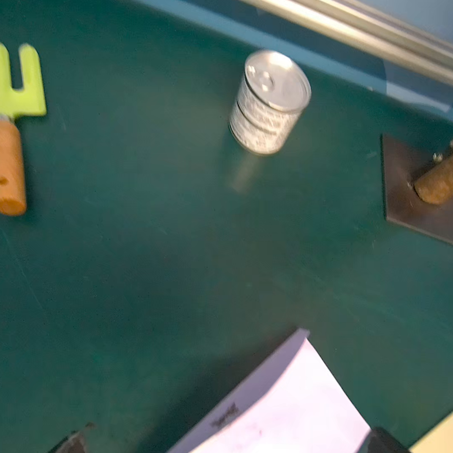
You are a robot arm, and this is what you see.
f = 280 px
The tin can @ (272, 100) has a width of 0.067 metres.
